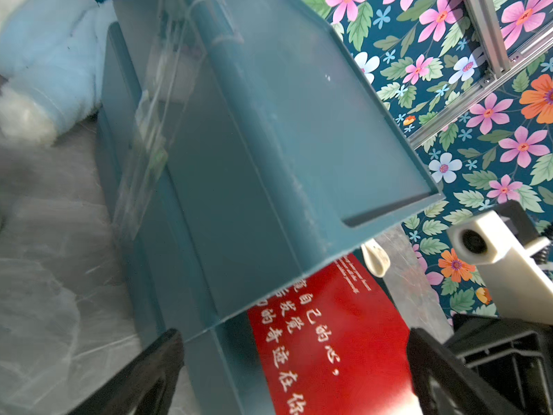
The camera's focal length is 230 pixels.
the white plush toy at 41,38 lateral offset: Left 22.2 cm.
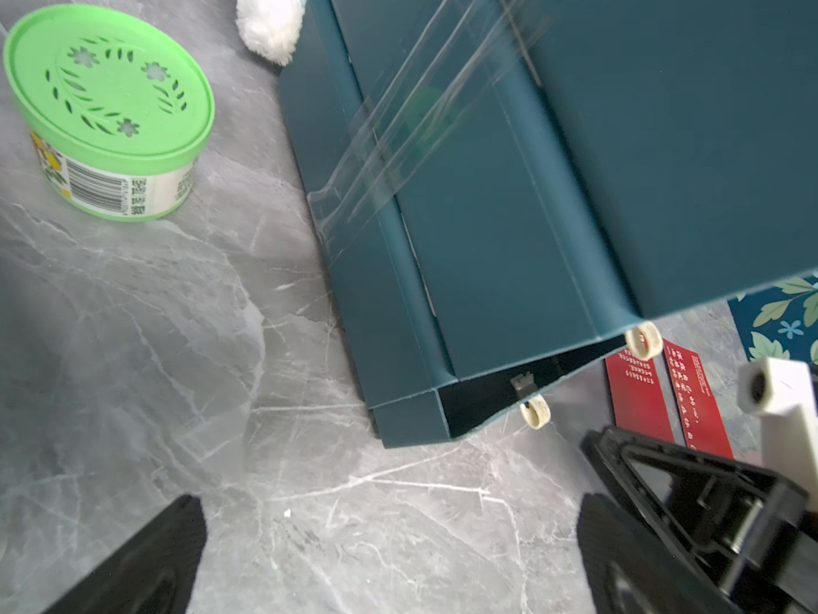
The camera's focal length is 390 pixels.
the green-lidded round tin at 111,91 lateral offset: Left 11.4 cm.
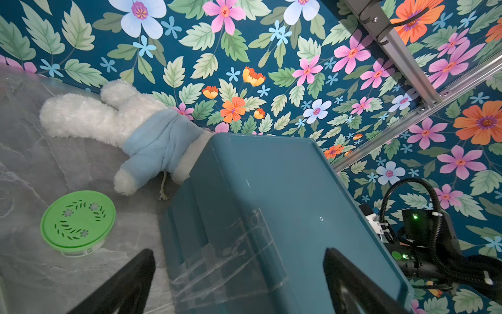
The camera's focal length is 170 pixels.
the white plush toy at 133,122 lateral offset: Left 18.1 cm.
